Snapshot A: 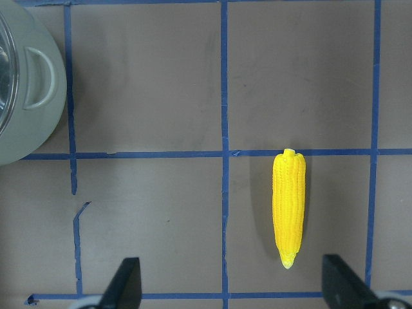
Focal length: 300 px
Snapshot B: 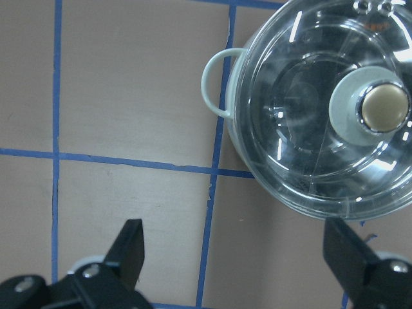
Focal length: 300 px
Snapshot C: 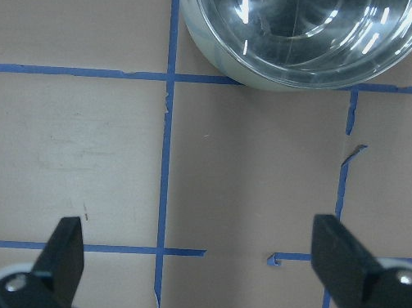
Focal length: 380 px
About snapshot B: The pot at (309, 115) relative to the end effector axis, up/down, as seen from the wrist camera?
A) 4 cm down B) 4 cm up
B)
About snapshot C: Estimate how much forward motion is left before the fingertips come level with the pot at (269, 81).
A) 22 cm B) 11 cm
A)
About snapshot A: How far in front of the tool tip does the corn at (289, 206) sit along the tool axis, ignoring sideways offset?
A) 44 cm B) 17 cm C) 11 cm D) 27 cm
D)
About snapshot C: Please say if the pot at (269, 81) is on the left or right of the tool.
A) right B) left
A)
